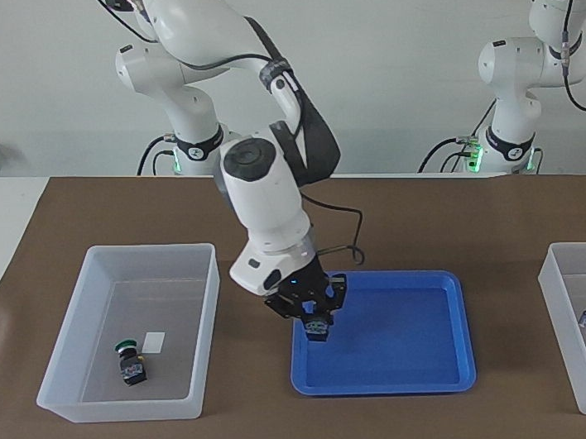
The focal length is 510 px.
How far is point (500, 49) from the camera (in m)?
1.113
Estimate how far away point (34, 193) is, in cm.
118.9
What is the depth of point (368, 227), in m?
1.154
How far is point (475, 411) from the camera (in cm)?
90.4
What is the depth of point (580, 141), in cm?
200.4
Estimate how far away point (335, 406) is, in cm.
90.2
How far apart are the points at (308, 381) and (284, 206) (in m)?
0.394
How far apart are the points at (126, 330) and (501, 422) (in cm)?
72.3
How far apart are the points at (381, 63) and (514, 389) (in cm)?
121.3
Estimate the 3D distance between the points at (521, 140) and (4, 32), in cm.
156.8
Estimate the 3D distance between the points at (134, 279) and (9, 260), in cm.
27.7
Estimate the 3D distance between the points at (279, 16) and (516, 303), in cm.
113.9
